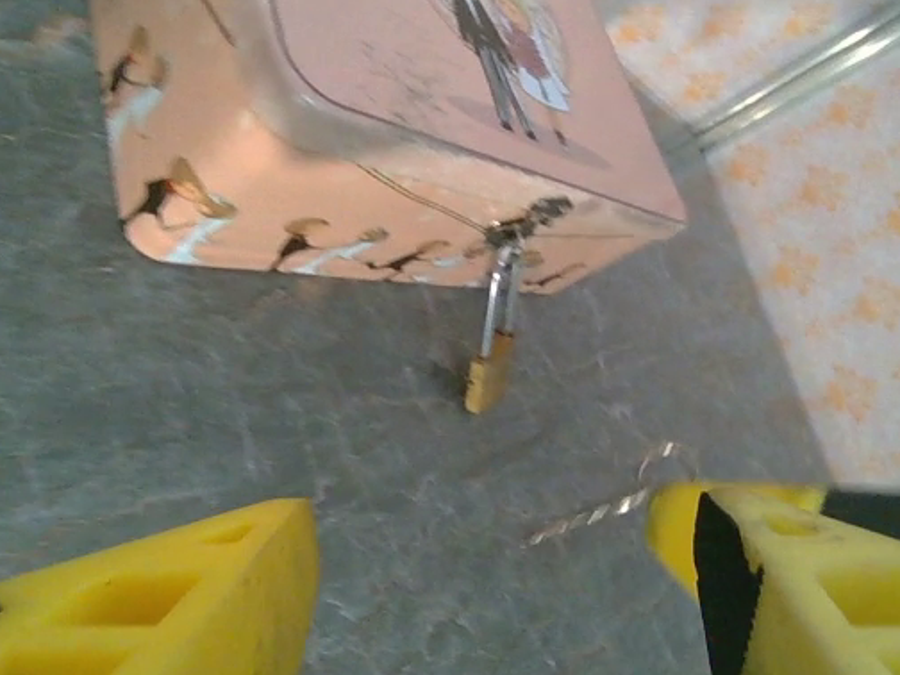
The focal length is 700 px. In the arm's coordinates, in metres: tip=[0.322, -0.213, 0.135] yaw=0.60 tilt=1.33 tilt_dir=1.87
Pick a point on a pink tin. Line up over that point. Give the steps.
Pink tin: pixel (399, 36)
Where the gripper would land: (83, 673)
Error right in the image ≈ -0.009 m, ignoring height (the point only appears right of the landing spot because of the viewpoint)
Error up in the image ≈ 0.155 m
Image right, in the arm's axes = (cos(yaw), sin(yaw)) = (cos(0.60), sin(0.60)) = (0.825, 0.565)
Image up, in the arm's axes = (-sin(yaw), cos(yaw)) = (-0.565, 0.825)
Move = error right · image right + error up · image up = -0.009 · (0.825, 0.565) + 0.155 · (-0.565, 0.825) = (-0.095, 0.123) m
New position = tip + move = (0.322, -0.213) + (-0.095, 0.123) = (0.227, -0.090) m
Distance to move = √((-0.095)² + 0.123²) = 0.155 m
Lined up before the move (within 0.02 m)? 0.155 ≥ 0.02, so no
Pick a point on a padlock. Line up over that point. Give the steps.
Padlock: pixel (490, 375)
Where the gripper would land: (83, 673)
Error right in the image ≈ 0.106 m
Error up in the image ≈ 0.121 m
Image right, in the arm's axes = (cos(yaw), sin(yaw)) = (cos(0.60), sin(0.60)) = (0.825, 0.565)
Image up, in the arm's axes = (-sin(yaw), cos(yaw)) = (-0.565, 0.825)
Move = error right · image right + error up · image up = 0.106 · (0.825, 0.565) + 0.121 · (-0.565, 0.825) = (0.019, 0.160) m
New position = tip + move = (0.322, -0.213) + (0.019, 0.160) = (0.341, -0.053) m
Distance to move = √(0.019² + 0.160²) = 0.161 m
Lined up before the move (within 0.02 m)? 0.161 ≥ 0.02, so no
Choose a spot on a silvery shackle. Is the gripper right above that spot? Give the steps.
Silvery shackle: pixel (500, 295)
Where the gripper would land: (83, 673)
Error right in the image ≈ 0.090 m
Error up in the image ≈ 0.142 m
Image right, in the arm's axes = (cos(yaw), sin(yaw)) = (cos(0.60), sin(0.60)) = (0.825, 0.565)
Image up, in the arm's axes = (-sin(yaw), cos(yaw)) = (-0.565, 0.825)
Move = error right · image right + error up · image up = 0.090 · (0.825, 0.565) + 0.142 · (-0.565, 0.825) = (-0.006, 0.168) m
New position = tip + move = (0.322, -0.213) + (-0.006, 0.168) = (0.316, -0.045) m
Distance to move = √((-0.006)² + 0.168²) = 0.168 m
Lined up (within 0.02 m)? 0.168 ≥ 0.02, so no
